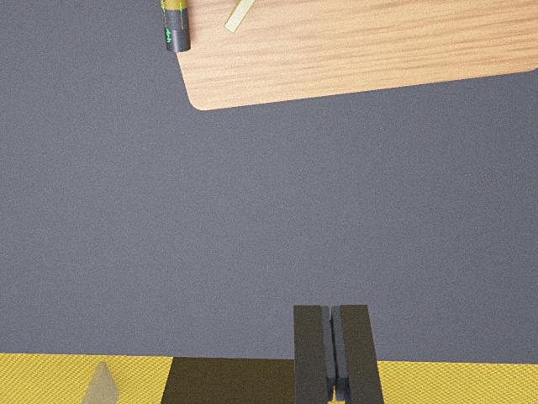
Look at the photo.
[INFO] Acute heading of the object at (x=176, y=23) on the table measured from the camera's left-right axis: 89 degrees
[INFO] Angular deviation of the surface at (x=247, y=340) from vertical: 90 degrees
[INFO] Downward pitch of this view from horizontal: 54 degrees
